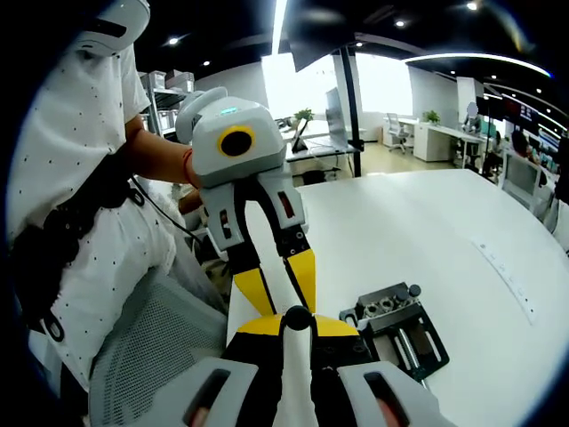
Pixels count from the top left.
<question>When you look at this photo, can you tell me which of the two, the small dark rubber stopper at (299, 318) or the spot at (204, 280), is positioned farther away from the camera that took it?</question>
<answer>the spot at (204, 280)</answer>
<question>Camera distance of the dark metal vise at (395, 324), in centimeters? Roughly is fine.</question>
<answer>approx. 19 centimeters</answer>
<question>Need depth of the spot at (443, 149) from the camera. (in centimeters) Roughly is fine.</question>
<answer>approx. 265 centimeters</answer>
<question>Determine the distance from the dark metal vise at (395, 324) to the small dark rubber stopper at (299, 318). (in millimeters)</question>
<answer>approx. 162 millimeters</answer>
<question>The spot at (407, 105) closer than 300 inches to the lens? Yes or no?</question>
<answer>yes</answer>
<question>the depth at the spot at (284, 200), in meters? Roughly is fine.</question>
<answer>approx. 0.16 meters</answer>
